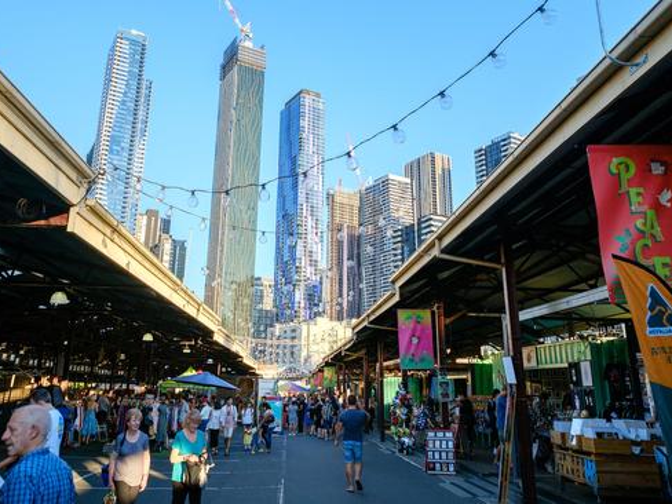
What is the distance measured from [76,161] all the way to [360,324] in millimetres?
21538

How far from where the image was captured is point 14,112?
20.9 ft

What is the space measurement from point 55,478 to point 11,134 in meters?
4.93

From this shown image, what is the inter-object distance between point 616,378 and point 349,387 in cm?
4203

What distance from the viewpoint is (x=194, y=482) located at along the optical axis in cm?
683

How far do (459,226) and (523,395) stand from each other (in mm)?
3580

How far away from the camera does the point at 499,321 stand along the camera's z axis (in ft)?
77.5

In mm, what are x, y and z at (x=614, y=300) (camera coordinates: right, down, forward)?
(3202, 564, 6296)

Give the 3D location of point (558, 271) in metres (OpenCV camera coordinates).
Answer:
(6.30, 0.57, 15.45)

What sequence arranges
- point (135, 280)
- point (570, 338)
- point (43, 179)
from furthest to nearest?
point (570, 338) → point (135, 280) → point (43, 179)

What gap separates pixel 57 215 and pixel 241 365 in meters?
53.8

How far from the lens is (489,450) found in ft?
64.4

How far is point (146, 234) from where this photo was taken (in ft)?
195

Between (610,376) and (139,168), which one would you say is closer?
(610,376)

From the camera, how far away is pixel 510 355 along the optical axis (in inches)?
421

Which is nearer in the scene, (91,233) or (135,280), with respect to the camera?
(91,233)

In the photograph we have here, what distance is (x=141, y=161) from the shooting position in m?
26.2

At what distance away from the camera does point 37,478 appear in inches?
117

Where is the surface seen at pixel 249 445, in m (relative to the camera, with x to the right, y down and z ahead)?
(-3.39, 7.58, 20.57)

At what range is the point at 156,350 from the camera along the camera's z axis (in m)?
35.8

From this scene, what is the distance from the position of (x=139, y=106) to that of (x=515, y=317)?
3058cm

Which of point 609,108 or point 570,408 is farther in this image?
point 570,408

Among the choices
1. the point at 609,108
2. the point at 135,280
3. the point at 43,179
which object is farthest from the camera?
the point at 135,280
